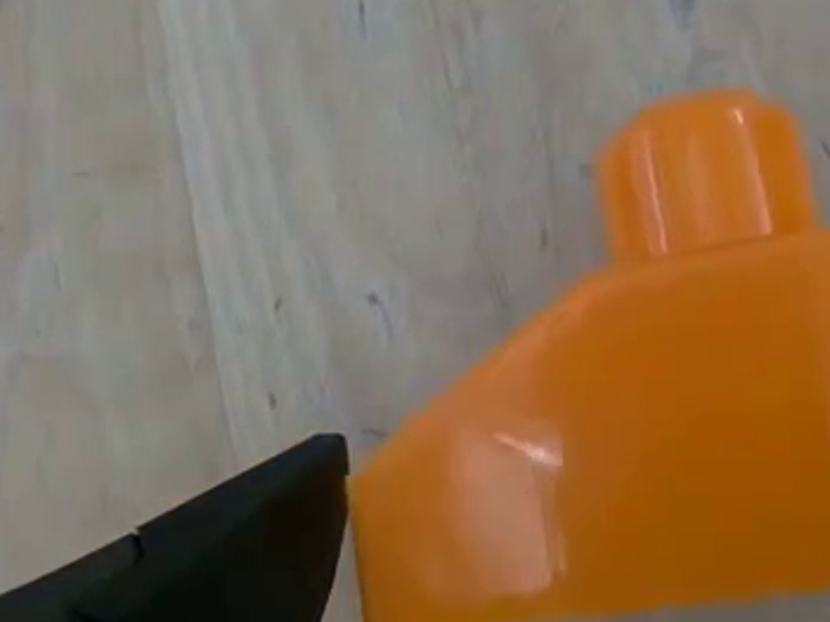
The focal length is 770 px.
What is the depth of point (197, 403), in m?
0.124
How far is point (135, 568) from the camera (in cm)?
6.7
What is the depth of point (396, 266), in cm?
12.0
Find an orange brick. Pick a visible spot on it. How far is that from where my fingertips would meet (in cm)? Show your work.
Where the fingertips would meet: pixel (602, 456), depth ≈ 11.0 cm
Orange brick: pixel (656, 445), depth ≈ 8.5 cm
Ahead = object depth - fingertip depth = 8.5 - 11.0 = -2.5 cm
Right of the fingertips ≈ 0.4 cm
Down from the fingertips ≈ -0.5 cm
Total distance = √(ahead² + right² + down²) = √((-2.5)² + 0.4² + (-0.5)²) = 2.6 cm
